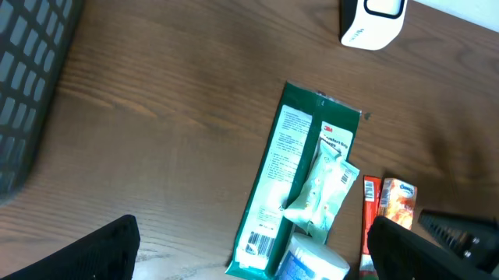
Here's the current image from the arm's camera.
The packet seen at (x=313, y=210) is, relative to the gripper in this image, on the right.
As seen in the photo, from the gripper the barcode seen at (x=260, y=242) is off to the right.
